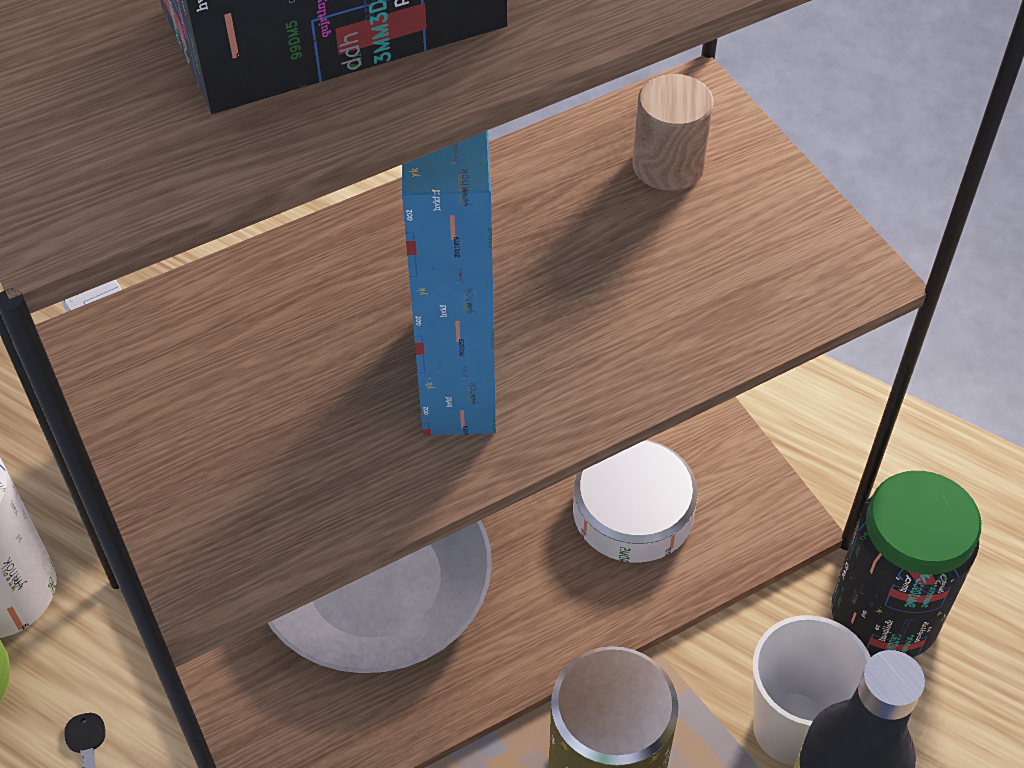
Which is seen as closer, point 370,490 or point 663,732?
point 370,490

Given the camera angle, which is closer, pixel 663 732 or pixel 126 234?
pixel 126 234

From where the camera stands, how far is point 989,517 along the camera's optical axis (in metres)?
1.090

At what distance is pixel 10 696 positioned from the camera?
3.316 ft

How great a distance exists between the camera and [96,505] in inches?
23.58

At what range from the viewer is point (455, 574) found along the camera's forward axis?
41.00 inches

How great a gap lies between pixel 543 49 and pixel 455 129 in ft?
0.165

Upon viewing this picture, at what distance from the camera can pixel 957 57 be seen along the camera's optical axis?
2.545 metres

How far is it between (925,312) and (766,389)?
303 mm

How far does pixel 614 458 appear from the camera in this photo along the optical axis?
1066 millimetres

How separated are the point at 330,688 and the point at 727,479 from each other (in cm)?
31.7

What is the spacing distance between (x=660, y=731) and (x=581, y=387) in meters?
0.213

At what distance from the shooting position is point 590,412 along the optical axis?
2.635ft

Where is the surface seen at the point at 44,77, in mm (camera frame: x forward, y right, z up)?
(564, -172, 113)

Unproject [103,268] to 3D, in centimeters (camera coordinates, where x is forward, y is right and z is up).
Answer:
(51.4, -13.7, 3.9)

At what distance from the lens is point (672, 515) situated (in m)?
1.038

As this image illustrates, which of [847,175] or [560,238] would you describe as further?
[847,175]
